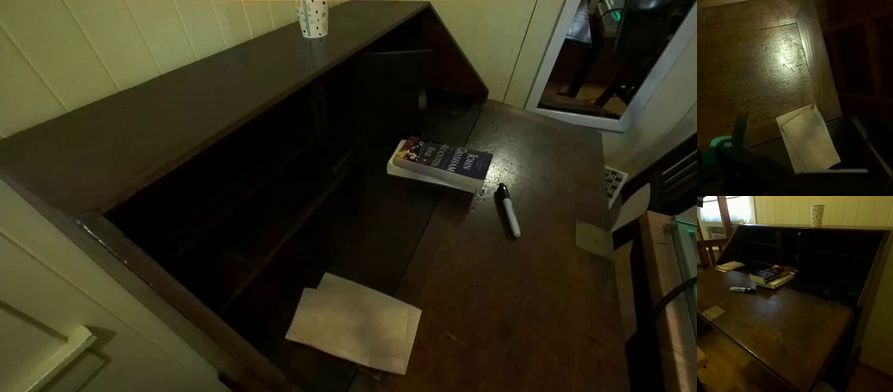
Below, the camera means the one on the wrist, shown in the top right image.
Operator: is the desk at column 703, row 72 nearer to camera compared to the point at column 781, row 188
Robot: no
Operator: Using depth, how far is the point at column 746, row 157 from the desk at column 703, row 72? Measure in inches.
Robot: approx. 16.6in
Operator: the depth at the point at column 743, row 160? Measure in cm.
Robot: approx. 9.5cm
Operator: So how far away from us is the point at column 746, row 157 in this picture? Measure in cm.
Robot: approx. 9.8cm
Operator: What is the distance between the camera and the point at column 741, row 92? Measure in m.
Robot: approx. 0.501m
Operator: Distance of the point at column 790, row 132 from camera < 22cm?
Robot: no
